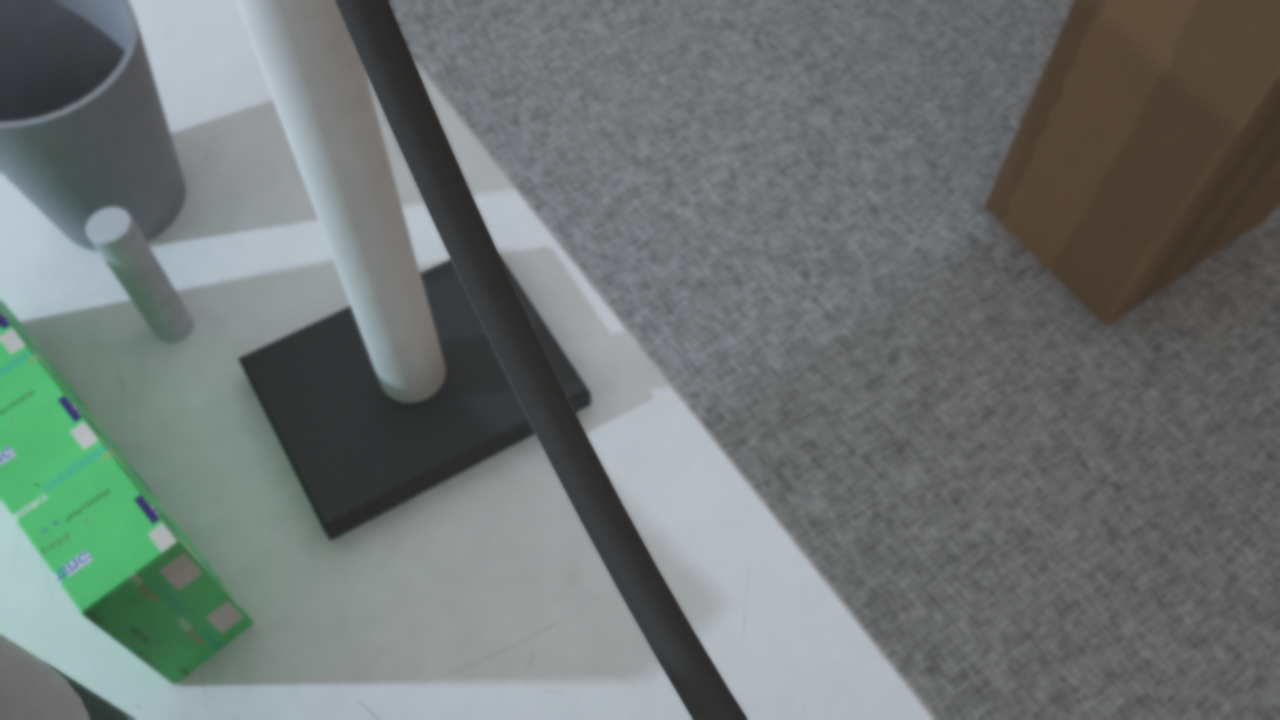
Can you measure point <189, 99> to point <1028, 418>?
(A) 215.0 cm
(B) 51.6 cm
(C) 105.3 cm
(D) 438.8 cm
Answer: C
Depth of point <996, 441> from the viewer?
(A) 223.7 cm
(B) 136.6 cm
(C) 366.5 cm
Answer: B
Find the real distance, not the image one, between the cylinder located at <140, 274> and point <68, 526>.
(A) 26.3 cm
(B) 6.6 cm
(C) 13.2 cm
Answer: C
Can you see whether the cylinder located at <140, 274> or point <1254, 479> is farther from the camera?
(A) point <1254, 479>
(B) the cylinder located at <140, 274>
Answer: A
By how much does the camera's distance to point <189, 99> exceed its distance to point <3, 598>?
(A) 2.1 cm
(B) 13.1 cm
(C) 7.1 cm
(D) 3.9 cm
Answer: B
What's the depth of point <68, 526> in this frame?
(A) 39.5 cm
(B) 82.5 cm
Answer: A
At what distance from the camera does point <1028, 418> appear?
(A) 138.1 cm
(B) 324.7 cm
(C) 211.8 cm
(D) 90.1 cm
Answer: A
